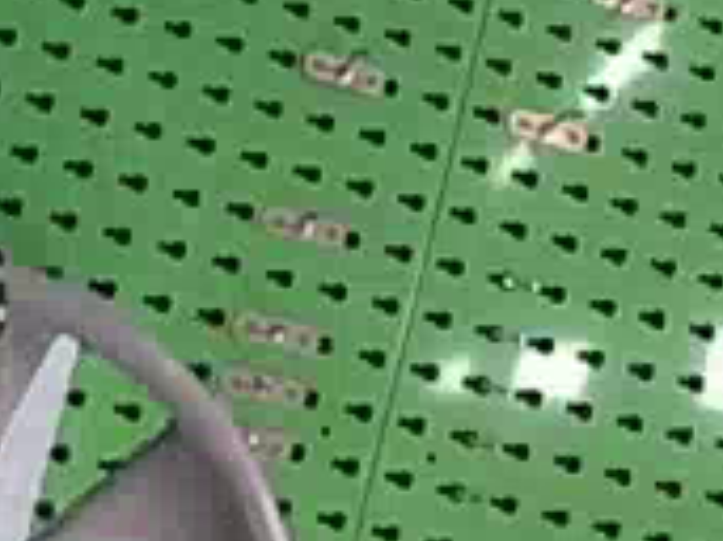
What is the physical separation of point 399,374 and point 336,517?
0.14 meters

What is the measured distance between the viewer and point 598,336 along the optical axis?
0.85m

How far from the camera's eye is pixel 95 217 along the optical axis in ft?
2.68

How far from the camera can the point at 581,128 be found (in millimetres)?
868

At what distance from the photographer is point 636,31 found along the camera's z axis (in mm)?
887

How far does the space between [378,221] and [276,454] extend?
229 millimetres

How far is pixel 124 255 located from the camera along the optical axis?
81.4 centimetres

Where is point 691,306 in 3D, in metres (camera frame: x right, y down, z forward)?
(0.311, 0.034, 0.857)

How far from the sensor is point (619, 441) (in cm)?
83.6

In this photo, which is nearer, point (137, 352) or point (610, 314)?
point (137, 352)

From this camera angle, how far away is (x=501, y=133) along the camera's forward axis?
86.1 cm

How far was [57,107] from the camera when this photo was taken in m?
0.82

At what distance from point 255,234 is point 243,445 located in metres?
0.52

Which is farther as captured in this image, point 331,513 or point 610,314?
point 610,314

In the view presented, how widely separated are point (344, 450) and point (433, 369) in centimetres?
11.0

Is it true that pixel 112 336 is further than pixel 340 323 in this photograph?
No

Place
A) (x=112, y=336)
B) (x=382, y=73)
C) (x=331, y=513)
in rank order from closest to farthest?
1. (x=112, y=336)
2. (x=331, y=513)
3. (x=382, y=73)

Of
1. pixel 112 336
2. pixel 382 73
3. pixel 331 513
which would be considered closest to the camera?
pixel 112 336

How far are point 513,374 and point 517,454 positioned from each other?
0.250 feet

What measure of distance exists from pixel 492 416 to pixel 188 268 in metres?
0.31

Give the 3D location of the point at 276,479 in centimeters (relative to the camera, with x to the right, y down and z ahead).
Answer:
(-7.4, 18.5, 80.3)

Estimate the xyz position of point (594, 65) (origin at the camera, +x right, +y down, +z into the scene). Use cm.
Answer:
(22.3, -19.6, 87.8)

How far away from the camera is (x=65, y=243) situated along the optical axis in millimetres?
811
